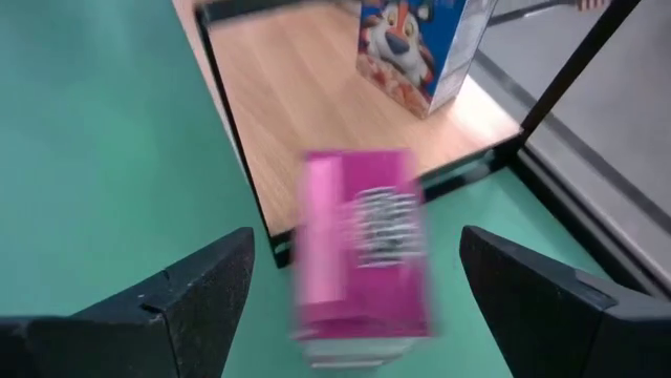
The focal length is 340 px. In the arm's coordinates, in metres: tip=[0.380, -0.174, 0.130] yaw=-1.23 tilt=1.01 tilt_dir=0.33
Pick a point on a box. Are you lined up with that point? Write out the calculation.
Box: at (361, 242)
Spot straight below the gripper: (368, 250)
Error right in the image ~ -0.002 m
Error up in the image ~ 0.003 m
Image right, in the arm's axes = (cos(yaw), sin(yaw)) = (cos(-1.23), sin(-1.23)) = (0.334, -0.942)
Image up, in the arm's axes = (-sin(yaw), cos(yaw)) = (0.942, 0.334)
Move = error right * image right + error up * image up = -0.002 * (0.334, -0.942) + 0.003 * (0.942, 0.334) = (0.002, 0.003) m
Target = tip + move = (0.380, -0.174) + (0.002, 0.003) = (0.382, -0.171) m
Distance to move = sqrt(0.002**2 + 0.003**2) = 0.004 m
Lined up (within 0.02 m)? 0.004 < 0.02, so yes
